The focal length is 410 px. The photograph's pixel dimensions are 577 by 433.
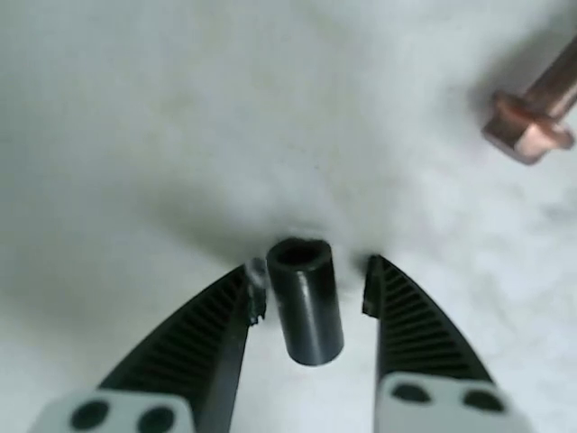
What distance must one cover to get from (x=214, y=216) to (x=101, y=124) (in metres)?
0.034

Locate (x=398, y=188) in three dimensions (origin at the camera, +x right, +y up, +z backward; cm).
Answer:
(2.4, 0.7, -9.8)

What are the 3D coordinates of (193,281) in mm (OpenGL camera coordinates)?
(-29, -18, -113)

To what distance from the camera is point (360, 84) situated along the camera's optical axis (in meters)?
0.090

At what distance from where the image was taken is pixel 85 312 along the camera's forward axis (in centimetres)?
12.0

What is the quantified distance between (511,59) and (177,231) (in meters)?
0.087

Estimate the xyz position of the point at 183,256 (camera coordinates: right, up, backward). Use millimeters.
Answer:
(-31, -11, -109)

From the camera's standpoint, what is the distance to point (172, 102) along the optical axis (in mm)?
93

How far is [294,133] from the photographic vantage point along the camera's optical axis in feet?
0.313

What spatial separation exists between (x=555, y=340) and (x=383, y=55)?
94mm

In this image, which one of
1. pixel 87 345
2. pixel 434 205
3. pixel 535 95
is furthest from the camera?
pixel 87 345

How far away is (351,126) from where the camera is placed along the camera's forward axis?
9.3cm

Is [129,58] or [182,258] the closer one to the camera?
[129,58]

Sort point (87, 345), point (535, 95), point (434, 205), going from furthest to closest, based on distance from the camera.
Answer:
1. point (87, 345)
2. point (434, 205)
3. point (535, 95)

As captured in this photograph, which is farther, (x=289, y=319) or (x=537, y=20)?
(x=289, y=319)

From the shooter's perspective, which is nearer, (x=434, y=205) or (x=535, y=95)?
(x=535, y=95)

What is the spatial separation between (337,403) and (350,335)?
0.095ft

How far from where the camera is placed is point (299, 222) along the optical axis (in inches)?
4.07

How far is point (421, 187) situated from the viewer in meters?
0.097

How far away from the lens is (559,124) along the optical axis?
0.077m

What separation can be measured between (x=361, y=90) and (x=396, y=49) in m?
0.011

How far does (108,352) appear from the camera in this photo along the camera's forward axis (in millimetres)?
127

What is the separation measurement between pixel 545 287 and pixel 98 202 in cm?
12.0
